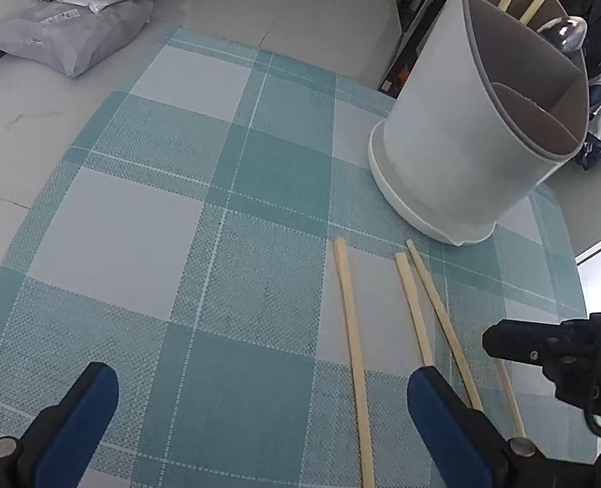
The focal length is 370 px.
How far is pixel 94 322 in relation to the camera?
145mm

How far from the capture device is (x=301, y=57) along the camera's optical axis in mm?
1089

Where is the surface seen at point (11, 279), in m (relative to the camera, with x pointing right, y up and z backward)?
(-0.136, -0.014, -0.137)

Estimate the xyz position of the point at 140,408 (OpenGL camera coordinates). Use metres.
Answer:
(-0.066, -0.069, -0.135)

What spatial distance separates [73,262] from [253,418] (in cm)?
11.2

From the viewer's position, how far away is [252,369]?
0.531ft

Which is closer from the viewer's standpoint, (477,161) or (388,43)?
(477,161)

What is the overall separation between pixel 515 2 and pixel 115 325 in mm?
301

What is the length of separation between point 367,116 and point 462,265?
14.2cm

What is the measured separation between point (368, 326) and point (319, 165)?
11.0 cm

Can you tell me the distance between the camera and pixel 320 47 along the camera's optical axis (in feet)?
3.851

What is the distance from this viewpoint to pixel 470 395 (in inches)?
7.59

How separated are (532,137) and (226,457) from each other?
0.223 metres

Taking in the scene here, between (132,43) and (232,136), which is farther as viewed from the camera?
(132,43)

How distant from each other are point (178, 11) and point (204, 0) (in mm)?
158

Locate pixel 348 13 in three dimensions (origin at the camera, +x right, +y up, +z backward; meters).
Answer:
(0.244, 1.042, -1.449)

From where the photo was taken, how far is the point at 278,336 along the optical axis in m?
0.175

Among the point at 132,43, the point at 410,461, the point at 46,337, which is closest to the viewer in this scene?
the point at 46,337

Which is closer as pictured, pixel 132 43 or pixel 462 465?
pixel 462 465

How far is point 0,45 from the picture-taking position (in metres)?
0.652

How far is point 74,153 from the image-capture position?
0.183 metres

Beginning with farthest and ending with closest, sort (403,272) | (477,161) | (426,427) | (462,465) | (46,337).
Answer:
(403,272) → (477,161) → (46,337) → (426,427) → (462,465)

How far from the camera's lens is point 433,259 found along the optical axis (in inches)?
9.36
